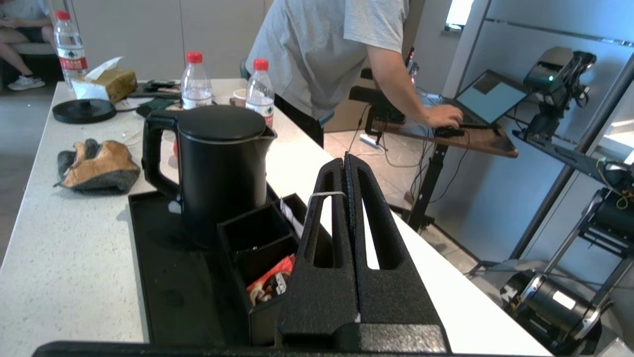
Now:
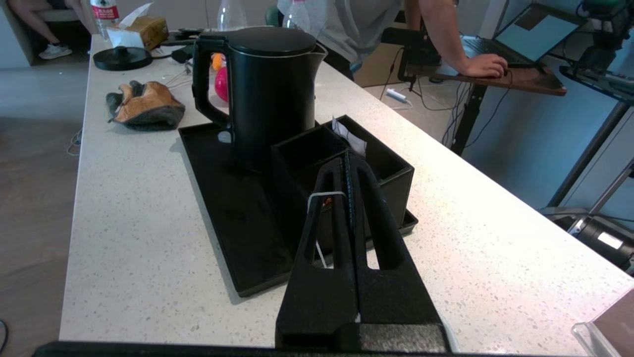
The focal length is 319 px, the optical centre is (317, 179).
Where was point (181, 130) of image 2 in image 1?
[131, 197]
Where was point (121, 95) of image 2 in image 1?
[74, 154]
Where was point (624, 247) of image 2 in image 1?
[577, 307]
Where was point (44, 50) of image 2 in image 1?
[15, 81]
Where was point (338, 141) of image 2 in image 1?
[283, 223]
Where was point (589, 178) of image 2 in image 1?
[545, 233]
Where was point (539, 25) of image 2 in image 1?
[493, 90]
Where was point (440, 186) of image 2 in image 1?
hidden
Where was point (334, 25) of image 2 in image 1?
[299, 84]
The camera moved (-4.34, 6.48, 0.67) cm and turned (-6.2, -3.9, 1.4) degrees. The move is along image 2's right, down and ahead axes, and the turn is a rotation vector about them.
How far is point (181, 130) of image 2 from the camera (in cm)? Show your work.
Match in image 1: (131, 197)
Lens distortion: small
Without the rotation = (131, 197) rotated by (6.2, 3.9, -1.4) degrees = (159, 167)
Disparity in y = 167 − 130 = 37 px
Pixels from centre = 167 − 179 = -12 px
Depth = (focal length × move down − pixels from centre × move ahead) ÷ disparity = (319 × 6.48 − (-12) × 0.67) ÷ 37 = (2067.12 − (-8.04)) ÷ 37 = 2075.16 ÷ 37 = 56.1 cm
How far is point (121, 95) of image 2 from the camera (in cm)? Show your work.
Match in image 1: (74, 154)
Lens distortion: small
Without the rotation = (74, 154) rotated by (6.2, 3.9, -1.4) degrees = (103, 126)
Disparity in y = 126 − 95 = 31 px
Pixels from centre = 126 − 179 = -53 px
Depth = (focal length × move down − pixels from centre × move ahead) ÷ disparity = (319 × 6.48 − (-53) × 0.67) ÷ 31 = (2067.12 − (-35.51)) ÷ 31 = 2102.63 ÷ 31 = 67.8 cm
